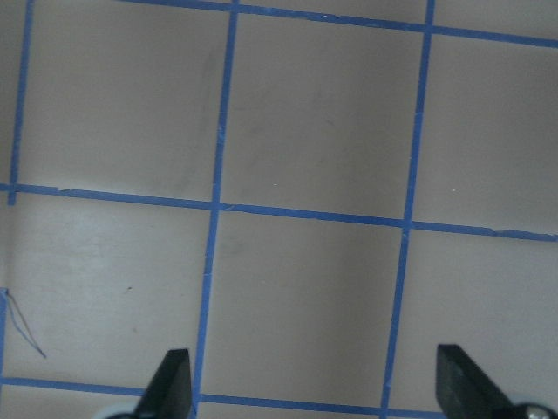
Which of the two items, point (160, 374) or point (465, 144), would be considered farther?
point (465, 144)

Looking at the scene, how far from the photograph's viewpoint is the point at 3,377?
1.642 feet

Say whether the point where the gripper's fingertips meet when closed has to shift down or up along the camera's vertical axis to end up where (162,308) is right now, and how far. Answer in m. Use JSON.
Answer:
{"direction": "down", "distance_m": 0.065}

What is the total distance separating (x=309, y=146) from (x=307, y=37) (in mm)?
130

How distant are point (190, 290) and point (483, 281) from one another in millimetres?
367

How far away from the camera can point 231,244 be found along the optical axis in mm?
500

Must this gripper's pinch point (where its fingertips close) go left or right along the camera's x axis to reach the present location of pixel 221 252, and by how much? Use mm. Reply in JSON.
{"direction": "left", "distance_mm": 85}

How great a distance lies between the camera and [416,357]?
512 millimetres

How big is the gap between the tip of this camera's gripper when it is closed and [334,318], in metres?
0.36

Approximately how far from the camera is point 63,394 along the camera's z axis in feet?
1.65

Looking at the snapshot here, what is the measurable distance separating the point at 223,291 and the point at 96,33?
0.35 meters

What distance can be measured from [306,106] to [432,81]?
0.16m

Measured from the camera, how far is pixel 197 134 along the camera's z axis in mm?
493

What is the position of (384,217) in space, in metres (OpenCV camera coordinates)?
(0.128, 0.010, 0.503)

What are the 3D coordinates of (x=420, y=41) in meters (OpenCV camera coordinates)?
(0.171, -0.205, 0.494)

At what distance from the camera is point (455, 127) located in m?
0.50

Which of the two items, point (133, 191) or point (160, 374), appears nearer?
point (160, 374)

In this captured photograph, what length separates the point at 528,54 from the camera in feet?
1.63

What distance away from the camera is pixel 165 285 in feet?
1.64

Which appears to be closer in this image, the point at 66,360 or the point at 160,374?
the point at 160,374

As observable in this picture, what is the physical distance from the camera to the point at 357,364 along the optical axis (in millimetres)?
511

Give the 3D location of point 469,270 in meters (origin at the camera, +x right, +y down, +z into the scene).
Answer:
(0.237, 0.076, 0.509)

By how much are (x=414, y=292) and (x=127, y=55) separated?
0.46 meters

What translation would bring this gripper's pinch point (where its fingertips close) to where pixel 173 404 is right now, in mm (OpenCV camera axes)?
(-44, 2, -37)

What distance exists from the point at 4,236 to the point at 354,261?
16.92 inches
